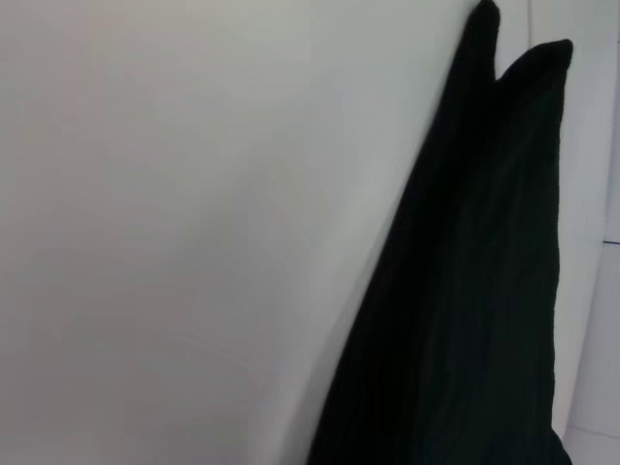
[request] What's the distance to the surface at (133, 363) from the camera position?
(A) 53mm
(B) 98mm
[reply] B
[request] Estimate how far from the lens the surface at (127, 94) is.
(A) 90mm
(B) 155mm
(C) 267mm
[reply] A
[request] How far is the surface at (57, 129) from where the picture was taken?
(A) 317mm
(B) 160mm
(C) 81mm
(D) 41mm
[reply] C
